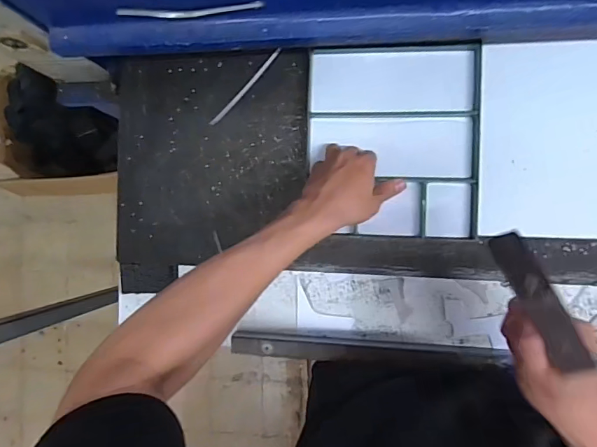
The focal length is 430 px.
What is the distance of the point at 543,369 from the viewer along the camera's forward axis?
1.110ft

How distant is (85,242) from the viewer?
1595 mm

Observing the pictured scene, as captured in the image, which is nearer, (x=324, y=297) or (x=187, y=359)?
(x=187, y=359)

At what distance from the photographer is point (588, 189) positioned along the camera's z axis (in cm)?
173.1

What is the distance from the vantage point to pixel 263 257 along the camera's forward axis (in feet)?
1.330

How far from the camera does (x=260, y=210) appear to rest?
0.583 m

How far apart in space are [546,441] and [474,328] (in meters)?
0.215

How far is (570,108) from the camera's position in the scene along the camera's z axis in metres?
1.614

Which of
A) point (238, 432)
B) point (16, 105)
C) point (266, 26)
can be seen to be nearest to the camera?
point (266, 26)

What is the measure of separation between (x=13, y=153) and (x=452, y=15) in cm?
149.0

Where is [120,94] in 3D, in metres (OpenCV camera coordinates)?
(-0.260, -0.187, 0.611)

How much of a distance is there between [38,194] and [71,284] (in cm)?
37.9

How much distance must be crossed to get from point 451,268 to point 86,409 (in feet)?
1.464

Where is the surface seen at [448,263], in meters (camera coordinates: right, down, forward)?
(0.188, 0.050, 0.566)

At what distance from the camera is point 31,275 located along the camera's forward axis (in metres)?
1.687

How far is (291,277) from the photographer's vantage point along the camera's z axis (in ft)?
1.974

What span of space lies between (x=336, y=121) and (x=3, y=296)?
1.840m

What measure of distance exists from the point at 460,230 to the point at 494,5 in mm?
250

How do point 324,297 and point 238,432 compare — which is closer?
point 324,297

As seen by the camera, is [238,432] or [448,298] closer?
[448,298]

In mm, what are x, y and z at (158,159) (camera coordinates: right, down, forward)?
(-201, -91, 604)

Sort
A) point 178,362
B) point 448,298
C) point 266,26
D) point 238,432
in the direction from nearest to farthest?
point 178,362 < point 266,26 < point 448,298 < point 238,432

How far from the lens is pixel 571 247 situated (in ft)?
1.788
